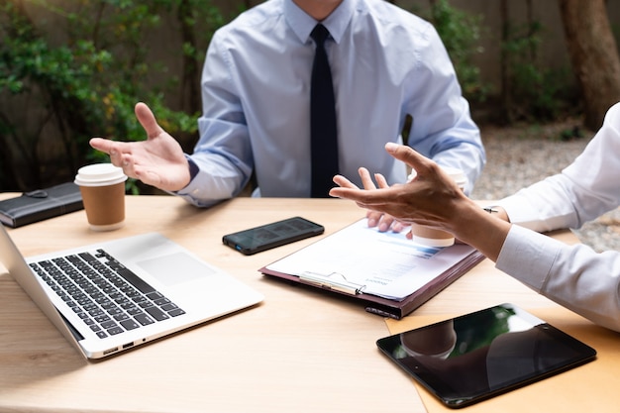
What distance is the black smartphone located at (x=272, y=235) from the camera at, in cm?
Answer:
142.2 centimeters
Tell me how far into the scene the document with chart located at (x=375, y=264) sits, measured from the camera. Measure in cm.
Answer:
127.5 centimeters
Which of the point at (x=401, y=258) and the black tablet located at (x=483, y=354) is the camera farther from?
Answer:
the point at (x=401, y=258)
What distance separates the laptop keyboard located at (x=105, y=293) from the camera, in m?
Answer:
1.221 meters
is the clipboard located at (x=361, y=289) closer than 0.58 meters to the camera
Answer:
nope
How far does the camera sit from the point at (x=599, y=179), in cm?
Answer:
139.4 centimeters
